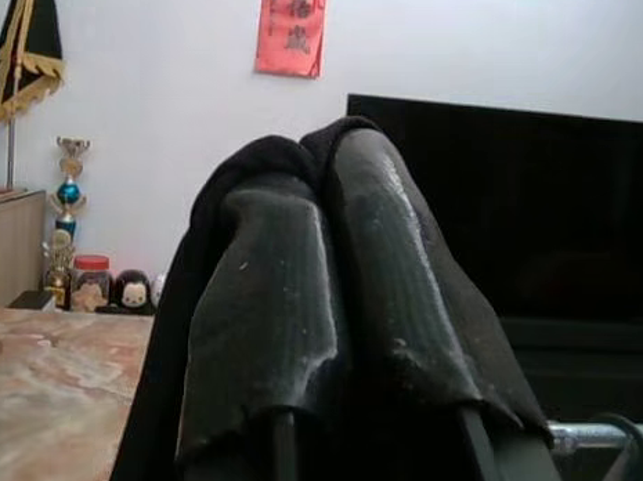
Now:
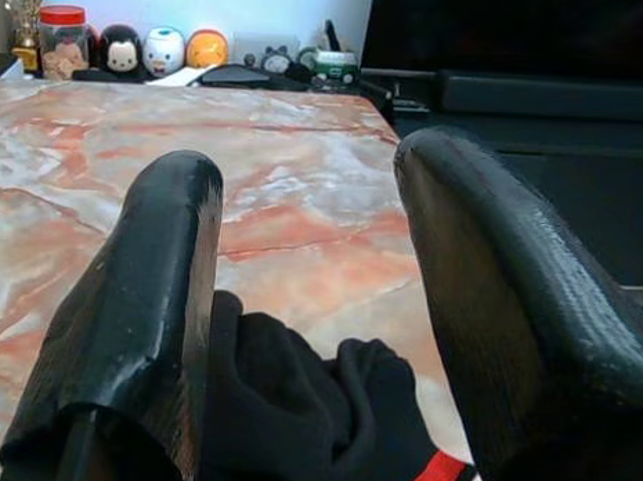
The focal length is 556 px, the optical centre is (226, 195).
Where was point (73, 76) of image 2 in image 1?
[97, 310]
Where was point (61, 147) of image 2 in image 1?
[120, 361]
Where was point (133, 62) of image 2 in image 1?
[143, 300]
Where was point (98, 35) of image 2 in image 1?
[115, 277]
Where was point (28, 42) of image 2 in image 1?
[58, 282]
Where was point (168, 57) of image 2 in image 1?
hidden
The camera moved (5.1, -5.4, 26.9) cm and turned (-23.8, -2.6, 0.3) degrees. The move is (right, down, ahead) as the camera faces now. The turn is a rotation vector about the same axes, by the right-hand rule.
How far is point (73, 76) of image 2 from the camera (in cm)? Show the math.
In image 1: (97, 310)
Lens distortion: small
With the camera's turn undone = (97, 310) rotated by (23.8, 2.6, -0.3) degrees = (123, 76)
Disparity in x = 123 - 73 = 50 px
Pixels from centre = 123 - 226 = -103 px
Depth = (focal length * move right - pixels from centre * move ahead) / disparity = (556 * 5.1 - (-103) * 26.9) / 50 = (2835.6 - (-2770.7)) / 50 = 5606.3 / 50 = 112.1 cm
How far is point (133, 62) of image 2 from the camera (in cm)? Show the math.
In image 1: (143, 300)
Lens distortion: small
With the camera's turn undone = (143, 300) rotated by (23.8, 2.6, -0.3) degrees = (168, 66)
Disparity in x = 168 - 133 = 35 px
Pixels from centre = 168 - 226 = -58 px
Depth = (focal length * move right - pixels from centre * move ahead) / disparity = (556 * 5.1 - (-58) * 26.9) / 35 = (2835.6 - (-1560.2)) / 35 = 4395.8 / 35 = 125.6 cm
